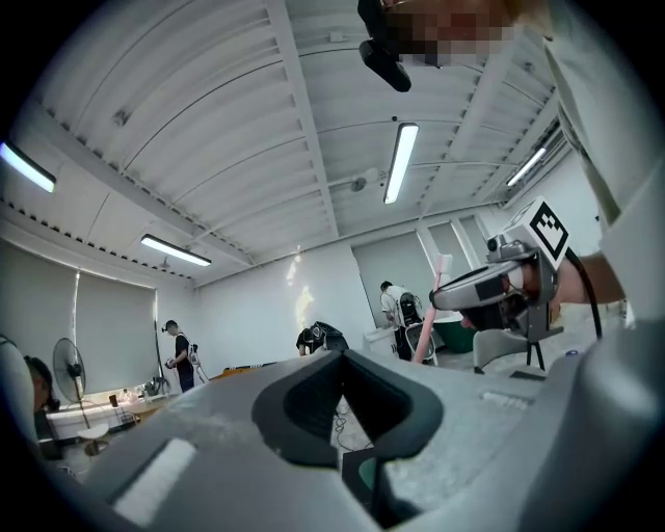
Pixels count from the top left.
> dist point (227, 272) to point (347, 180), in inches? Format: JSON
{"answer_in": 120.1}
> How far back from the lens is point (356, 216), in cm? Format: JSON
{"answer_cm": 271.6}
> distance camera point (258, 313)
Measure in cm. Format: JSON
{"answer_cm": 291.3}
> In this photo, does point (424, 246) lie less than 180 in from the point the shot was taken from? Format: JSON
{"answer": true}
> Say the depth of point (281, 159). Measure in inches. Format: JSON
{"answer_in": 53.4}
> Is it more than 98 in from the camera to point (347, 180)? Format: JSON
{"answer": false}
